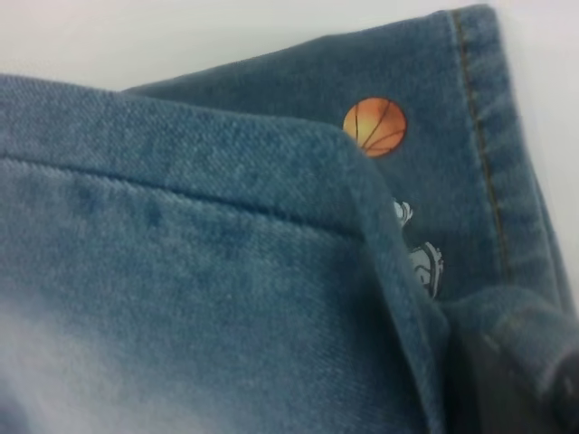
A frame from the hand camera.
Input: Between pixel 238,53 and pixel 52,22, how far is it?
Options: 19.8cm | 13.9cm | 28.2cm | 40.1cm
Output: 19.8cm
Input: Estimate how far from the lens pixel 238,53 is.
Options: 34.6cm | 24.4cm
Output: 34.6cm
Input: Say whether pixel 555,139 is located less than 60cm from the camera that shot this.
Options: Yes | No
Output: Yes
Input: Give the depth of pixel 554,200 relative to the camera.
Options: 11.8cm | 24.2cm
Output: 24.2cm
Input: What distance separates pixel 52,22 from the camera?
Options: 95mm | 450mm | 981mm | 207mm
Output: 450mm
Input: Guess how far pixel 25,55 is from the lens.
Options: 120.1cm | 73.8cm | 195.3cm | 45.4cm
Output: 45.4cm
